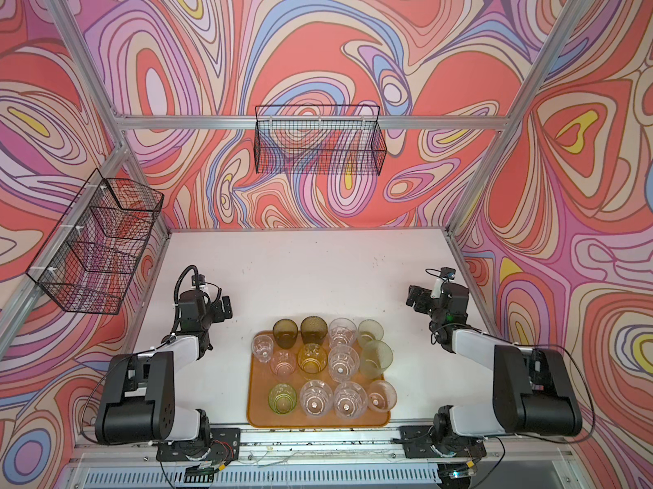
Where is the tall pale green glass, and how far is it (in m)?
(376, 357), 0.876 m
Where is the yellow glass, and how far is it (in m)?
(312, 358), 0.879 m
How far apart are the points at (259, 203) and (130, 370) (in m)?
0.802
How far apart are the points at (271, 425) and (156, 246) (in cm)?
82.3
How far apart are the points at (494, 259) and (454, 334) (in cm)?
49.2
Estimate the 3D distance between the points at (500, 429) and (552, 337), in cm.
43.1
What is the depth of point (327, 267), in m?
1.115
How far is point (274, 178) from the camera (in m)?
1.090
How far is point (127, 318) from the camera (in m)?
1.009
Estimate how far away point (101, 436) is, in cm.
42.6
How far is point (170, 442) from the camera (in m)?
0.611
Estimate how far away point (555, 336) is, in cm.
77.0
